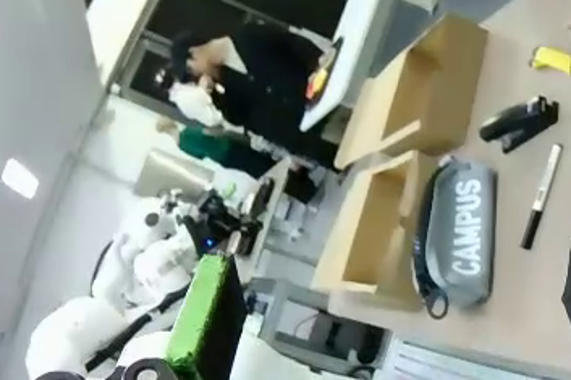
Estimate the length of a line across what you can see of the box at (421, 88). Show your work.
True size ≈ 25.4 cm
Edge pixels: (397, 154), (449, 15)
Size in pixels = √((449 - 397)² + (154 - 15)²) = 148 px
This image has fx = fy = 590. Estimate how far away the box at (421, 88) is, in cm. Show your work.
Depth = focal length × true size / size in pixels = 590 × 25.4 / 148 = 101.3 cm
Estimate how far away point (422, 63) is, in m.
1.025
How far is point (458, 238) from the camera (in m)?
0.761
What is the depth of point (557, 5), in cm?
79.0
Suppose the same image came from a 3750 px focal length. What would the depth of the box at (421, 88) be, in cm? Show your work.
Depth = focal length × true size / size in pixels = 3750 × 25.4 / 148 = 643.6 cm
